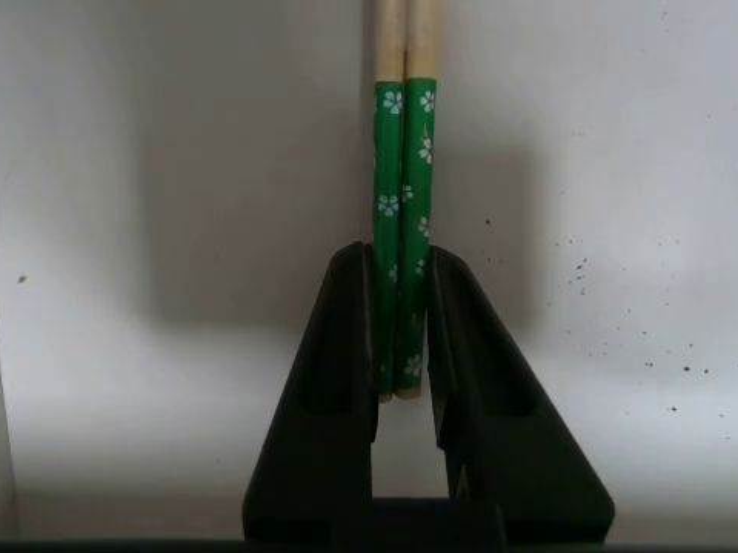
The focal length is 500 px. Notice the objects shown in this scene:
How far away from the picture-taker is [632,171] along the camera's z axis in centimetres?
12.8

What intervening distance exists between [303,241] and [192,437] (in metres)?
0.064

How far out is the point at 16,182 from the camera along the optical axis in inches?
4.68

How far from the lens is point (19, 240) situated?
0.122m

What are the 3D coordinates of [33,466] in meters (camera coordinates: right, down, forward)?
(-0.094, 0.053, 0.138)

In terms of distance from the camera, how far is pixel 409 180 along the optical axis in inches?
4.55

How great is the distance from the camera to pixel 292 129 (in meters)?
0.124

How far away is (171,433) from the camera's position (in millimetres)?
139

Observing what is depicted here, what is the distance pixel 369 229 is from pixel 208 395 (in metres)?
0.064

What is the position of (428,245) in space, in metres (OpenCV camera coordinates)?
(0.014, -0.008, 0.124)

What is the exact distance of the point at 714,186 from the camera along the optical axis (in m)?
0.129

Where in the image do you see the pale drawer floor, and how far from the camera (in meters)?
[669, 229], 0.131 meters

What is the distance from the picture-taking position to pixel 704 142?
127mm

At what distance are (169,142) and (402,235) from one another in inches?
2.43
